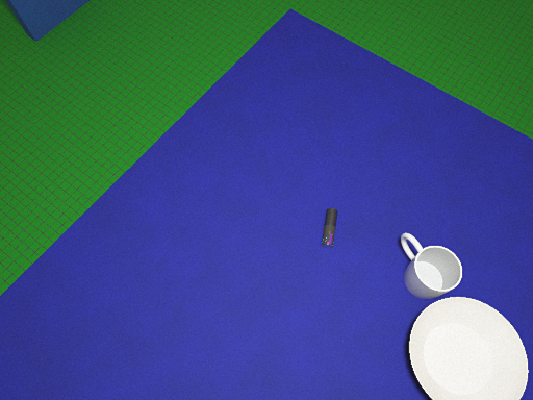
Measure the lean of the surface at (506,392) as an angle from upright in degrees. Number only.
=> 39
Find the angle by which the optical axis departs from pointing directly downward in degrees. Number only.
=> 25
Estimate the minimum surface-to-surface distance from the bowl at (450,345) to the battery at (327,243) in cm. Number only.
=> 18.1
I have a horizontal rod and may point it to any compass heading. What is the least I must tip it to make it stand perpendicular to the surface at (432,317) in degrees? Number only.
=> 41
